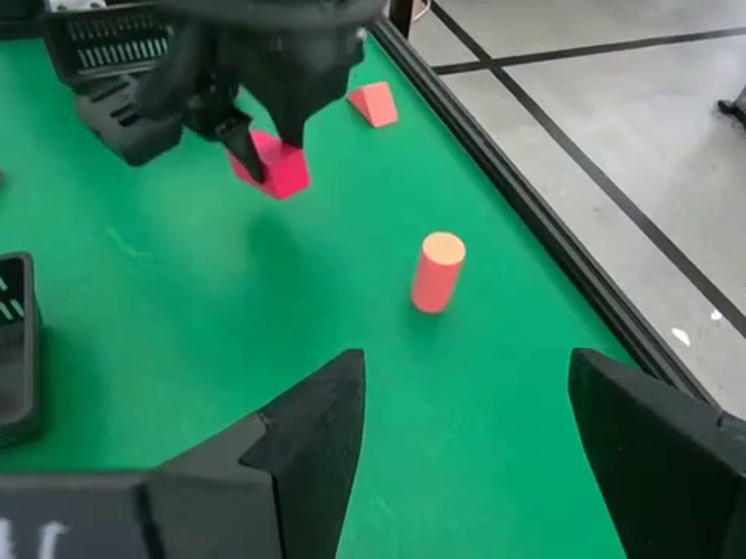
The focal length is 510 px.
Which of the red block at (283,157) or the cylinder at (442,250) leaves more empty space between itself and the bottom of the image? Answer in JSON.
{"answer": "the red block"}

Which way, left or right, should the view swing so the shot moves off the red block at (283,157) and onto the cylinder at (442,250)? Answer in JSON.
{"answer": "right"}

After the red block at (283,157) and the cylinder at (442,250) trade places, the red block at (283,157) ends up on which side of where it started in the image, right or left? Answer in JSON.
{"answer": "right"}

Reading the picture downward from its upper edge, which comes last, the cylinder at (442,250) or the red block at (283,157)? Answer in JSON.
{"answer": "the cylinder"}

